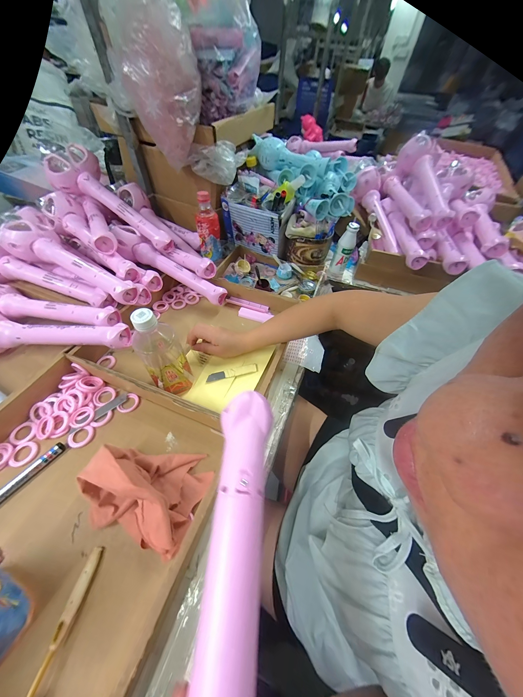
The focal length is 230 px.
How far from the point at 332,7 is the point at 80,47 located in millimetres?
1126

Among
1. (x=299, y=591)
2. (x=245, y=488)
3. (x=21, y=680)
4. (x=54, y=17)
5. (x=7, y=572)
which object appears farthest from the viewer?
(x=54, y=17)

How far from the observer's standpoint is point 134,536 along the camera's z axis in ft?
0.991

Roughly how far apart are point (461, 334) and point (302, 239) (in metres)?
0.535

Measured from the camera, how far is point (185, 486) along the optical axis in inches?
13.18

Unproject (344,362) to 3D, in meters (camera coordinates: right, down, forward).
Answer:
(0.384, 0.067, 1.050)

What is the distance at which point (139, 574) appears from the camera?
0.937 ft

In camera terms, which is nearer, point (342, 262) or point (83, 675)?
point (83, 675)

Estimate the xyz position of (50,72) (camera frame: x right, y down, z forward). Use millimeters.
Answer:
(-1023, -1339, 1100)

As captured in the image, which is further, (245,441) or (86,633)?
(86,633)

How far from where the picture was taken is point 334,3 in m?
0.926

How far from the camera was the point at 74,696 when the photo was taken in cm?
23.0

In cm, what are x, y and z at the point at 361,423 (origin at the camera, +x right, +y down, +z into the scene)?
(13.9, 10.4, 31.6)

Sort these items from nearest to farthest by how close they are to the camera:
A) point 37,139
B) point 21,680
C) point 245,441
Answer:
point 245,441 → point 21,680 → point 37,139

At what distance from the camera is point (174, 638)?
0.259m

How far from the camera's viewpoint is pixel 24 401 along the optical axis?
389 millimetres

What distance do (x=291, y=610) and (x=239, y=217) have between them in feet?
2.726

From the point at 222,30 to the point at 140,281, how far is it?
1.677 feet

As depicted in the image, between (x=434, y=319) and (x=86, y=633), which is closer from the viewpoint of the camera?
(x=434, y=319)

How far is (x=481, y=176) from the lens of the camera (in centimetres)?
101.7

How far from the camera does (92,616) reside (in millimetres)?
262

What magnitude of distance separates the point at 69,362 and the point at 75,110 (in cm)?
165.7

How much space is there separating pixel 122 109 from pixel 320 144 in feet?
3.144
